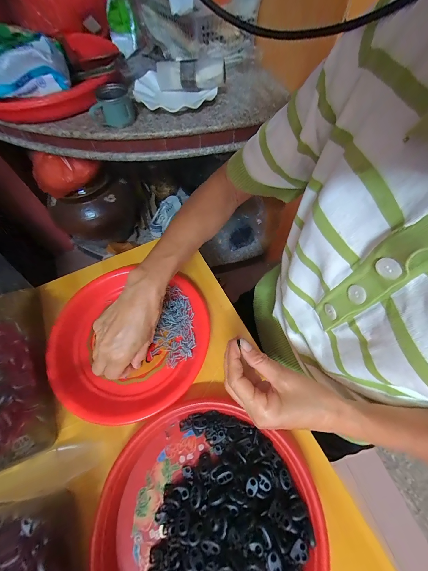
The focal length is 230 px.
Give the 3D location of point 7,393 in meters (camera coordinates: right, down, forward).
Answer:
(-0.252, 0.132, 0.283)

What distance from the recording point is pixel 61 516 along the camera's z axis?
0.942ft

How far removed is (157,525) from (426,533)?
32.18 inches

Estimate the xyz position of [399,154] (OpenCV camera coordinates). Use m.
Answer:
(0.135, -0.096, 0.170)

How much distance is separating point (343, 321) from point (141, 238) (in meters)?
0.916

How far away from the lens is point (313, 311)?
28.0 centimetres

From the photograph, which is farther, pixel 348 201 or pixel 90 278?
pixel 90 278

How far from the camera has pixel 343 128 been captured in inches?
8.08

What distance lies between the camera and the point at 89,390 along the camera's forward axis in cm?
32.0

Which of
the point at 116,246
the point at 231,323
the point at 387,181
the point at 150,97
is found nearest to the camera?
the point at 387,181

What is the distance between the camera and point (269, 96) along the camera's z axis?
20.10 inches

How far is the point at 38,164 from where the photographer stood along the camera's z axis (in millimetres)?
657

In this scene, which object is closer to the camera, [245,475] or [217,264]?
[245,475]

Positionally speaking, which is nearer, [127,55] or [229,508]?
[229,508]

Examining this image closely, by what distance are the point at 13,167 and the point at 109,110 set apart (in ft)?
1.517

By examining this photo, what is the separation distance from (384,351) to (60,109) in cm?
65.7

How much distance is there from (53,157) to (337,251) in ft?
2.455

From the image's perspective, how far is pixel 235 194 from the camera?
13.71 inches

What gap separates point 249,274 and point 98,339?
74.0 centimetres

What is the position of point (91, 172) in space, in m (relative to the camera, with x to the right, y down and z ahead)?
(-0.379, -0.350, 0.716)

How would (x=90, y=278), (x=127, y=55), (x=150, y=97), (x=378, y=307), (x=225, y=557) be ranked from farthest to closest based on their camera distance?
(x=127, y=55) > (x=150, y=97) > (x=90, y=278) > (x=225, y=557) > (x=378, y=307)

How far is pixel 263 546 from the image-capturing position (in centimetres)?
23.1

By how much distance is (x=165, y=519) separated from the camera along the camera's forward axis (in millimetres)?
260
